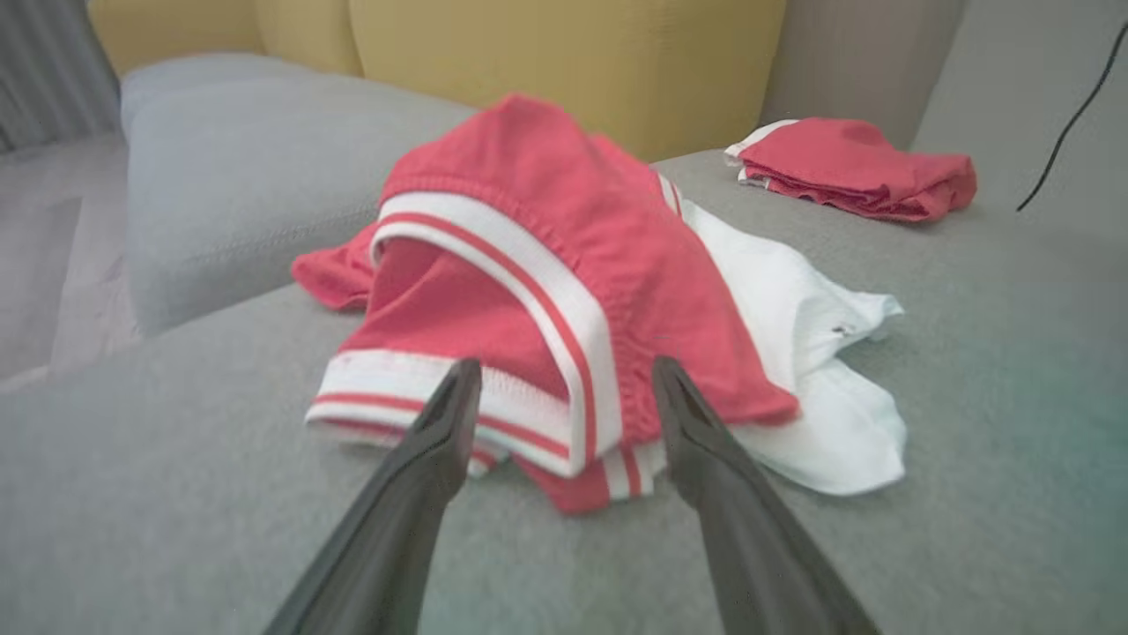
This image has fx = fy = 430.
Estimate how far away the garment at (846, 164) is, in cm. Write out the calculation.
Actual span ≈ 18.6 cm
Edge pixels: (748, 137), (971, 198)
Apparent span = √((971 - 748)² + (198 - 137)²) = 231 px
Depth = focal length · actual span / apparent span = 430 · 18.6 / 231 = 34.6 cm
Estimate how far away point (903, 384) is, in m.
0.175
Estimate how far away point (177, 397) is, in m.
0.174
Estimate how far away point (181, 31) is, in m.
1.836
